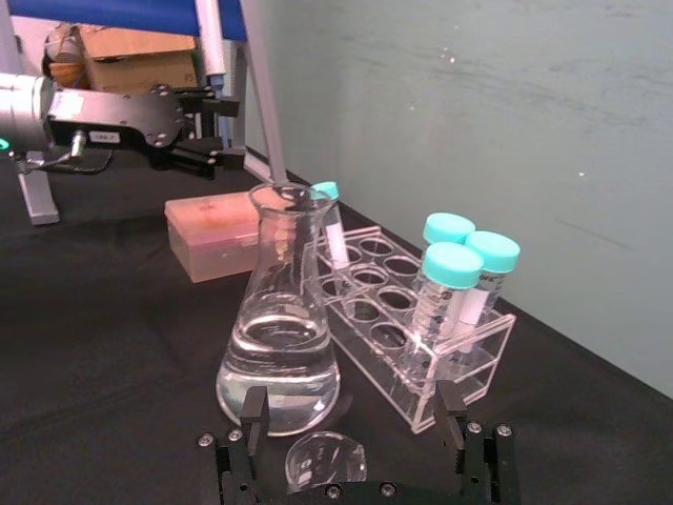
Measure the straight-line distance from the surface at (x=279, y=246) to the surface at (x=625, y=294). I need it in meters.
0.686 m
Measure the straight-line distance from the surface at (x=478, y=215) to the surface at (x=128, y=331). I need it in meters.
0.720 m
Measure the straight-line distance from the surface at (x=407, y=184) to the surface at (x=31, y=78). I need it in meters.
0.802 m
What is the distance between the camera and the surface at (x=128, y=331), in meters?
0.330 m
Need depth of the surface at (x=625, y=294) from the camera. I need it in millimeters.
675 mm
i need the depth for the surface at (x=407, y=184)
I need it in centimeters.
100.0 cm
